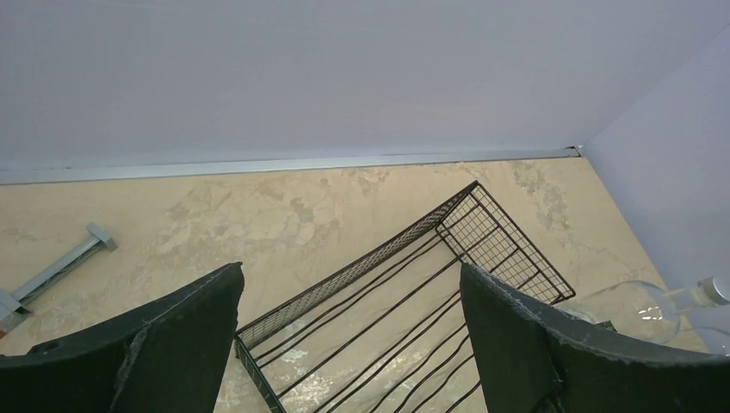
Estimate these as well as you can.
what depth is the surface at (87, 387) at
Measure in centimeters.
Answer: Roughly 6.5 cm
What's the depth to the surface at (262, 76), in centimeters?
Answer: Roughly 48.1 cm
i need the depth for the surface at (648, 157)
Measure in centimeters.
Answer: Roughly 78.4 cm
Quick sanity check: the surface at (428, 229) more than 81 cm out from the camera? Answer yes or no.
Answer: No
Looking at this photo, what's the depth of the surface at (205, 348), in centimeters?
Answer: Roughly 11.2 cm
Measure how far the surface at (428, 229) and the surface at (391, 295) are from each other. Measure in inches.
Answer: Roughly 5.1 in
